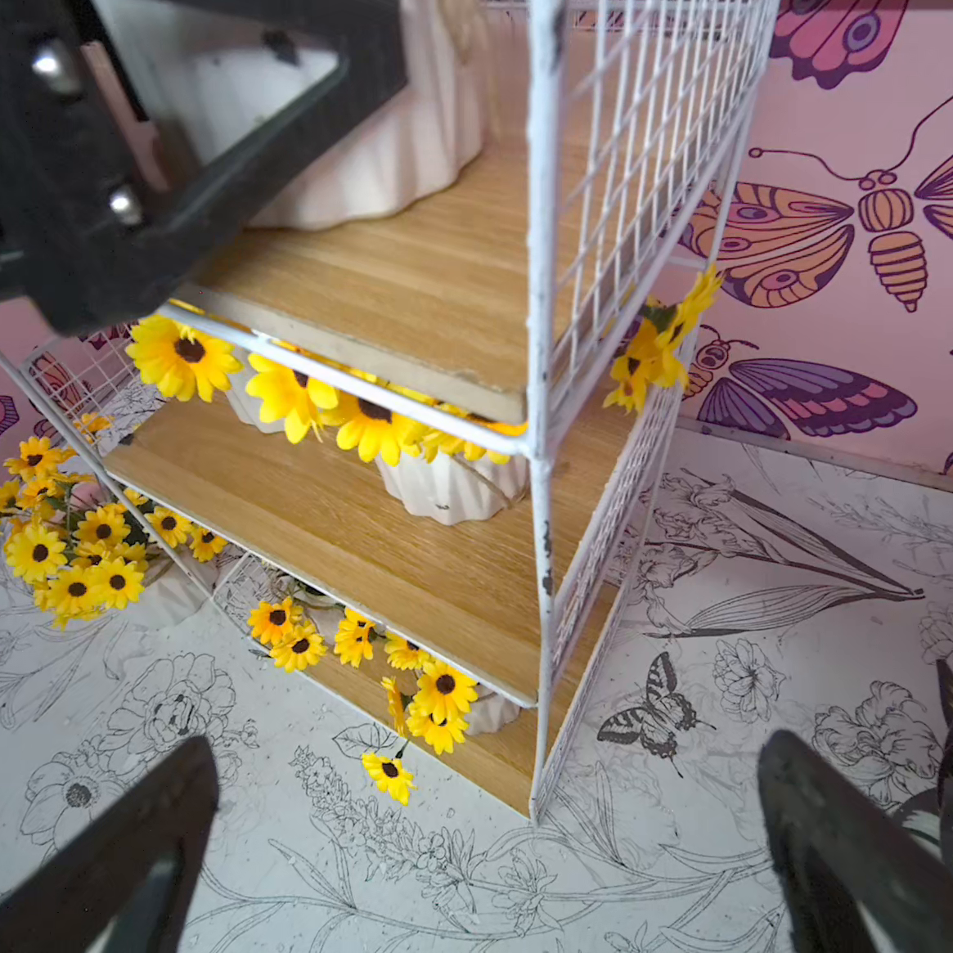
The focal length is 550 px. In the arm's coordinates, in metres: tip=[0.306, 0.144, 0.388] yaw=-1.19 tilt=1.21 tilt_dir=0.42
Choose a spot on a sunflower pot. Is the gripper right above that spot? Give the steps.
Sunflower pot: pixel (447, 487)
Where the gripper would land: (550, 936)
Gap right in the image ≈ -0.029 m
Gap up in the image ≈ 0.131 m
Image right, in the arm's axes = (cos(yaw), sin(yaw)) = (cos(-1.19), sin(-1.19)) = (0.372, -0.928)
Image up, in the arm's axes = (-sin(yaw), cos(yaw)) = (0.928, 0.372)
Move = gap right × image right + gap up × image up = -0.029 × (0.372, -0.928) + 0.131 × (0.928, 0.372) = (0.111, 0.076) m
New position = tip + move = (0.306, 0.144) + (0.111, 0.076) = (0.417, 0.220) m
Distance to move = √(0.111² + 0.076²) = 0.135 m
Lined up (within 0.02 m)? 0.135 ≥ 0.02, so no
